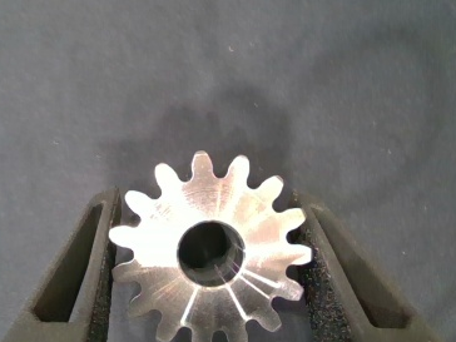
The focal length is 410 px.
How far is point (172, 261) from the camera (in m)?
0.097
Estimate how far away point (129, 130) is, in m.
0.130
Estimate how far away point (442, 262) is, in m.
0.135
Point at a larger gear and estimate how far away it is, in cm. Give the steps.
Location: (221, 279)
Endpoints: (198, 152), (220, 330)
Size in the image = sqrt((220 - 198)**2 + (330 - 152)**2) = 179 px
True size ~ 4.3 cm
Distance from the camera = focal length * true size / size in the image = 410 * 4.3 / 179 = 9.8 cm
